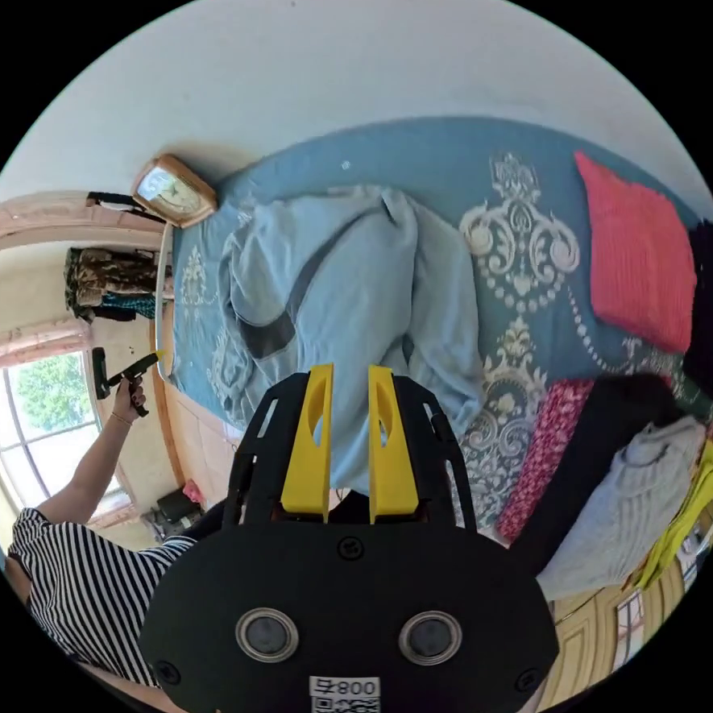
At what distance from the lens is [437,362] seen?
1.539ft

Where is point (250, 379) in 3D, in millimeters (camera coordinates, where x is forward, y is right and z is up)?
(746, -376, -79)

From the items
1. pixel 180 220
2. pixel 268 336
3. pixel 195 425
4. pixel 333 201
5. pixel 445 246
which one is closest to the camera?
pixel 445 246

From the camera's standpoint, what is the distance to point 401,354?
0.510m

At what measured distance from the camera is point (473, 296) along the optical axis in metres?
0.424

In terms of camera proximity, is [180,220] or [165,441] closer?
[180,220]

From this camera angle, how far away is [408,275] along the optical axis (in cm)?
48.4

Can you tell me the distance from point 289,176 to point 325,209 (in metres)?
0.234

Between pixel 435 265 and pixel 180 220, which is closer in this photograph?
pixel 435 265

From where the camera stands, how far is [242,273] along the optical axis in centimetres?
72.3

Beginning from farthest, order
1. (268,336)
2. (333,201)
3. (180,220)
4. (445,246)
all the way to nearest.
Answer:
(180,220) → (268,336) → (333,201) → (445,246)

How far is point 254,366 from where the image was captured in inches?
28.78

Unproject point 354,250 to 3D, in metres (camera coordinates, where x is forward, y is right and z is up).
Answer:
(0.534, -0.005, 0.264)

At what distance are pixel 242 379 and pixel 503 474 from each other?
0.853 m

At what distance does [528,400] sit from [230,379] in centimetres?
95.2

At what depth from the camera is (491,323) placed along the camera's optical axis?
0.412 metres

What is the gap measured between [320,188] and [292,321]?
404mm

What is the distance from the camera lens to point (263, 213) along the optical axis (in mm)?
652

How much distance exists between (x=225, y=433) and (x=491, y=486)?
258.0cm

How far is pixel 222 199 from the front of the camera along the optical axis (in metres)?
0.756

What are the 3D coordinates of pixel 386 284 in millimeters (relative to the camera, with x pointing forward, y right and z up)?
(509, 69, 167)

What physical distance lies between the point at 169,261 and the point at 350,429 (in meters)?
1.422

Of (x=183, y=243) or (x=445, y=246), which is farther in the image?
(x=183, y=243)
